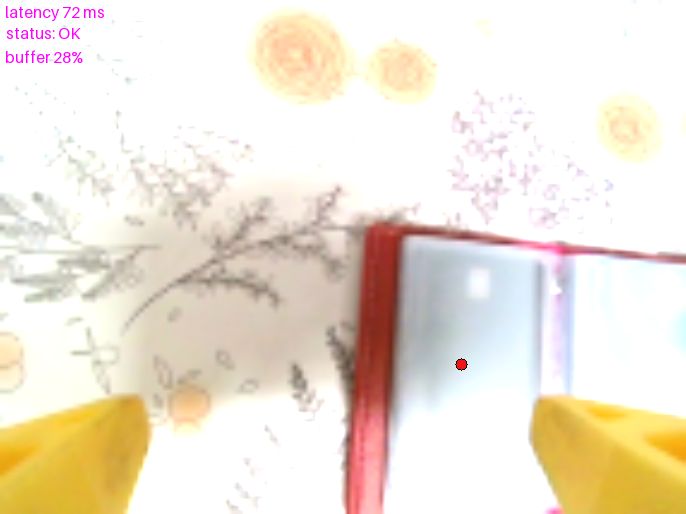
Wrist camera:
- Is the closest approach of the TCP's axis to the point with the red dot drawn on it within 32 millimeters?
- nope
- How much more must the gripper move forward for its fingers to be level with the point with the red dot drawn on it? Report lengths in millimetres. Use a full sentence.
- The approach-axis offset between the TCP and the point with the red dot drawn on it is 50 millimeters.
